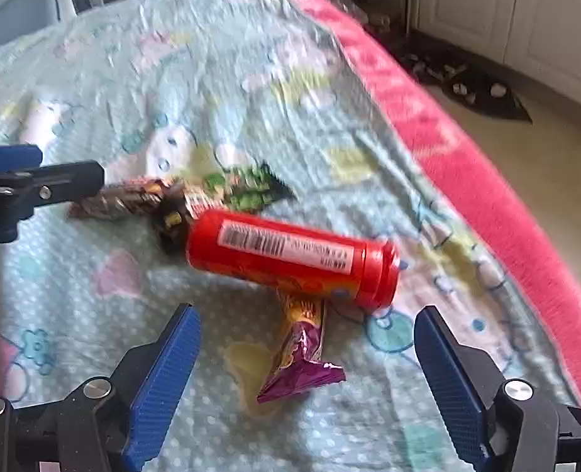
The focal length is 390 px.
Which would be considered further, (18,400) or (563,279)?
(563,279)

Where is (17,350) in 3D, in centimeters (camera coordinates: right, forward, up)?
(-14.9, 16.5, -6.4)

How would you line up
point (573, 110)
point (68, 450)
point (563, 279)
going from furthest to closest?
1. point (573, 110)
2. point (563, 279)
3. point (68, 450)

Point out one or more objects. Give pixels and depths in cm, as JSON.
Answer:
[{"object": "purple wrapper", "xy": [300, 356], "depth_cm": 13.8}]

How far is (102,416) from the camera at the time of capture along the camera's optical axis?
70 millimetres

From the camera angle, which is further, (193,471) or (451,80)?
(451,80)

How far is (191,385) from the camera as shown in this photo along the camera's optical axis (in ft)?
0.524

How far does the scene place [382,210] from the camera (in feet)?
0.697

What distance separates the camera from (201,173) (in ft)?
0.797

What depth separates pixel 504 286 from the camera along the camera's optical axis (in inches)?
6.62

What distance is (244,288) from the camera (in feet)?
0.619

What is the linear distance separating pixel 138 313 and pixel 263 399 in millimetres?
85

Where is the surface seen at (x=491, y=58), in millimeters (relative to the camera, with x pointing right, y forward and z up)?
(774, 1230, 679)

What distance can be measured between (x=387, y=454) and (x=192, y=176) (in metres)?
0.195

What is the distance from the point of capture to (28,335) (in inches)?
6.81

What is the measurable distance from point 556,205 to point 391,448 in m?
1.060

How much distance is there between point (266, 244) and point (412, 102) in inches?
7.72

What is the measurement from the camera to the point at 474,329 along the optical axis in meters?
0.163
